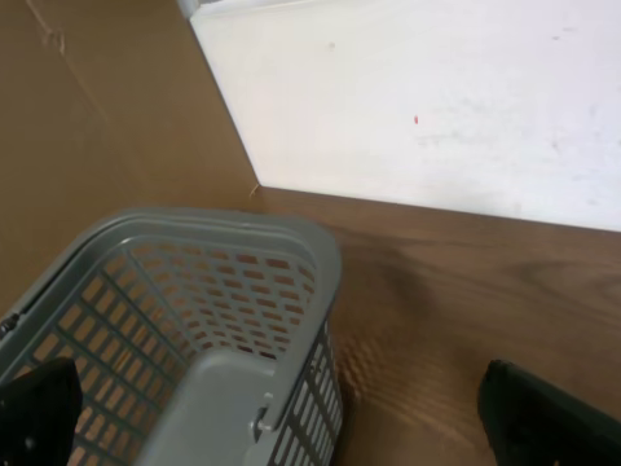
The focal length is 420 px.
**For the grey basket at (183, 299), what's the left/right correction for the gripper? Reply in plain English.**
11.6 cm to the left, more or less.

**Tell me how far into the scene the grey basket at (183, 299) sits, measured from the camera. Reply in plain English.**
About 52.4 cm.

